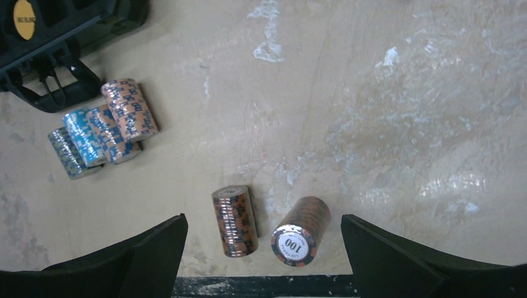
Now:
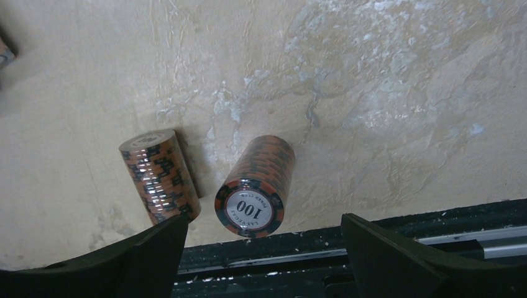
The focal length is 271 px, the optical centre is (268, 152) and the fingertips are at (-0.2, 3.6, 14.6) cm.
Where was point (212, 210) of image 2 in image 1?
[266, 247]
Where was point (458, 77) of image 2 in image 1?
[451, 168]
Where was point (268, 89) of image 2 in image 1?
[313, 164]
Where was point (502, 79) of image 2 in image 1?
[486, 172]
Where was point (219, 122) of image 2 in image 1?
[278, 184]
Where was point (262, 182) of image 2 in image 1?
[304, 228]
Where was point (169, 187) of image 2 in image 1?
[240, 226]
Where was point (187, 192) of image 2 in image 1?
[251, 231]
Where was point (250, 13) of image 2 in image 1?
[304, 117]
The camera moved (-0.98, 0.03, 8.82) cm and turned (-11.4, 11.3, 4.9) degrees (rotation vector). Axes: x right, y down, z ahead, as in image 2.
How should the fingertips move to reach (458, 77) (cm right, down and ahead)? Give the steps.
Match in image 1: (451, 168)
Lens distortion: small
Corrected for the turn = (451, 168) rotated by (11.4, -11.3, -4.9) degrees = (382, 103)
Parallax in x = 382 - 458 = -76 px
Pixels from centre = 382 - 268 = 114 px
Depth = (focal length × move right - pixels from centre × move ahead) / parallax = (271 × (-0.98) - 114 × 8.82) / (-76) = (-265.58 - 1005.48) / (-76) = -1271.06 / (-76) = 16.7 cm
Right of the camera ≈ 11.9 cm
Down from the camera ≈ -4.7 cm
From the fingertips = (right, down, depth) - fingertips = (11.9, -4.7, 16.7) - (-0.2, 3.6, 14.6) = (12.1, -8.3, 2.1) cm
Between the fingers? no
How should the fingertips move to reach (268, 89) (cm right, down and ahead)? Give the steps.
Match in image 1: (313, 164)
Lens distortion: small, but the point shifts too little to triangulate reliably
Estimated depth ≈ 18.9 cm
Right of the camera = (x - centre x) × depth / focal length = (268 - 268) × 18.9 / 271 = 0.0 cm
Down from the camera = (y - centre y) × depth / focal length = (89 - 152) × 18.9 / 271 = -4.4 cm
From the fingertips = (right, down, depth) - fingertips = (0.0, -4.4, 18.9) - (-0.2, 3.6, 14.6) = (0.2, -8.0, 4.3) cm
Between the fingers? no
